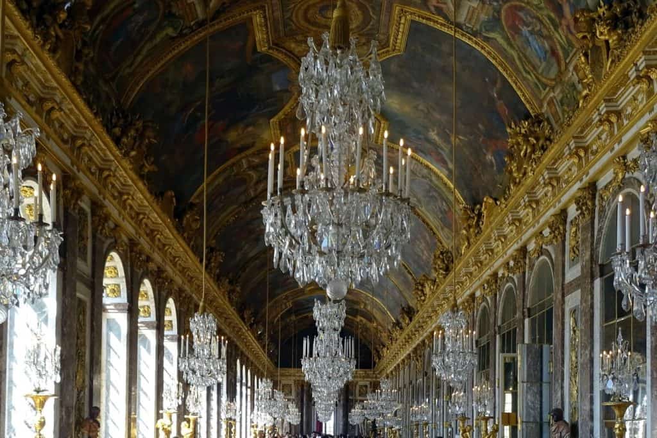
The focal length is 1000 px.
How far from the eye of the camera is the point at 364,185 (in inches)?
419

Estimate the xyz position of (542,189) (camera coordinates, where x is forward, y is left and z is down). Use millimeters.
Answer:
(20188, -4323, -603)

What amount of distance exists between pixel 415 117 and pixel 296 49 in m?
4.35

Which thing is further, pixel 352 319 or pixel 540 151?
pixel 352 319

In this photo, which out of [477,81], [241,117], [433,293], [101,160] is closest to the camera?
[101,160]

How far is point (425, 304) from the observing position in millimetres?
38281

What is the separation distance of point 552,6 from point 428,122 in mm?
8933

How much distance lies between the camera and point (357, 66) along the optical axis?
420 inches

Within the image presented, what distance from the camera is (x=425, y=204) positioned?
32.3m

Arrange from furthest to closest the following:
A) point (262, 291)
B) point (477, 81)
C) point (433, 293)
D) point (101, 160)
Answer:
point (262, 291), point (433, 293), point (477, 81), point (101, 160)

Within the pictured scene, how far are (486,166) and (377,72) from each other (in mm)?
14562

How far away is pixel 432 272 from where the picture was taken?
3809 cm

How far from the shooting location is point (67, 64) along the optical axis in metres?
15.9

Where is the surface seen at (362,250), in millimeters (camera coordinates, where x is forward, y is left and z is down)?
(10477, -360, 333)

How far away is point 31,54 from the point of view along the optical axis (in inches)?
515

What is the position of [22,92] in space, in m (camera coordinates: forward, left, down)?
(13.71, 4.20, -1.73)

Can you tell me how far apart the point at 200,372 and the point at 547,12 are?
28.5 feet

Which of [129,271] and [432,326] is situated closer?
[129,271]

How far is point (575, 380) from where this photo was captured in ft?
57.6

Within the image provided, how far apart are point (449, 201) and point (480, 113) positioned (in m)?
7.09

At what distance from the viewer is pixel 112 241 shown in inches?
800

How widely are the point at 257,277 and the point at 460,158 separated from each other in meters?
22.3

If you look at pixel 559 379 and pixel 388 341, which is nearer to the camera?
pixel 559 379
